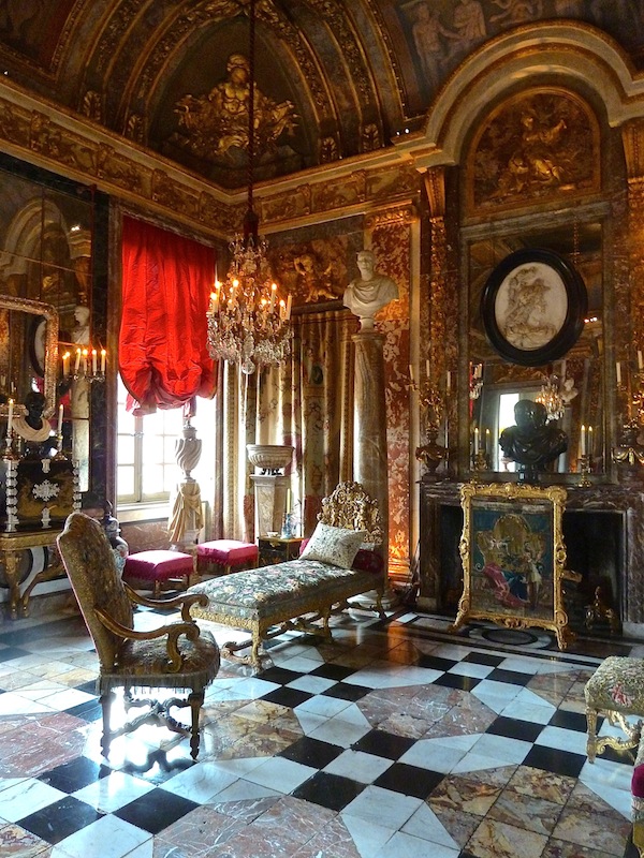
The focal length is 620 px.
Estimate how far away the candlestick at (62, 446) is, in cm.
686.7
